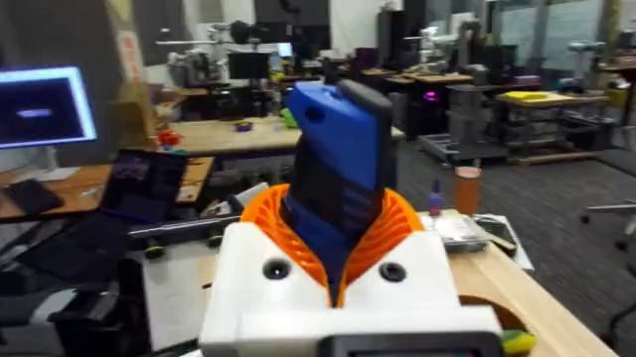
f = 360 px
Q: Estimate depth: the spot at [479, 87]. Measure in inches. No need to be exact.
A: Approx. 160 inches
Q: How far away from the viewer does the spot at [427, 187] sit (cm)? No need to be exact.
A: Approx. 336 centimeters
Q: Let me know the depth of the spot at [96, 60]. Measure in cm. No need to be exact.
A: Approx. 227 centimeters
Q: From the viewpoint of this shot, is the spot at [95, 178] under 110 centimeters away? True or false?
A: False
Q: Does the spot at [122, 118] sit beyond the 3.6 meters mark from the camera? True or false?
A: False
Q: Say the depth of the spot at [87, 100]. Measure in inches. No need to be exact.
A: Approx. 69 inches
